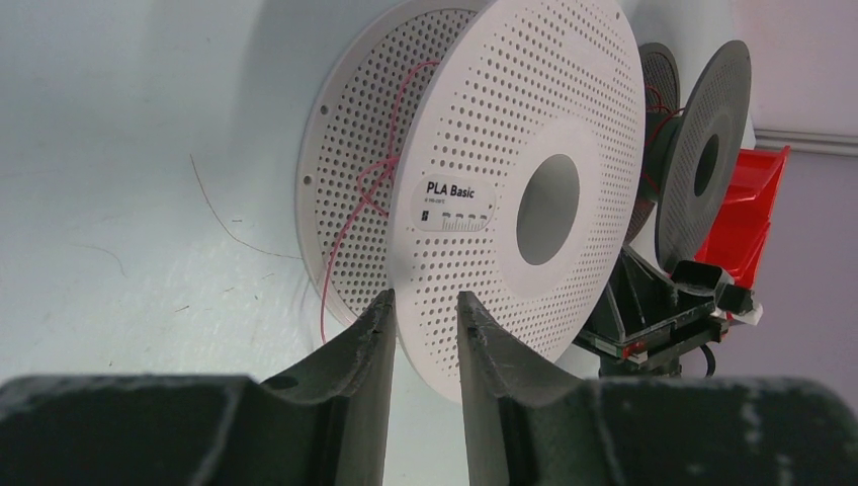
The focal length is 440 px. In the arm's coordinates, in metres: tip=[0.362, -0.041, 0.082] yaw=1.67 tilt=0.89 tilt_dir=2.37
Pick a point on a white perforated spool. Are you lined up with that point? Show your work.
White perforated spool: at (534, 93)
Spot straight below the gripper: (416, 294)
Error right in the image ≈ 0.060 m
Error up in the image ≈ 0.066 m
Image right, in the arm's axes = (cos(yaw), sin(yaw)) = (cos(1.67), sin(1.67)) = (-0.099, 0.995)
Image up, in the arm's axes = (-sin(yaw), cos(yaw)) = (-0.995, -0.099)
Move = error right × image right + error up × image up = 0.060 × (-0.099, 0.995) + 0.066 × (-0.995, -0.099) = (-0.072, 0.053) m
Goal = tip + move = (0.362, -0.041) + (-0.072, 0.053) = (0.290, 0.012) m
Length of the move = √((-0.072)² + 0.053²) = 0.089 m
Lined up (within 0.02 m)? 0.089 ≥ 0.02, so no
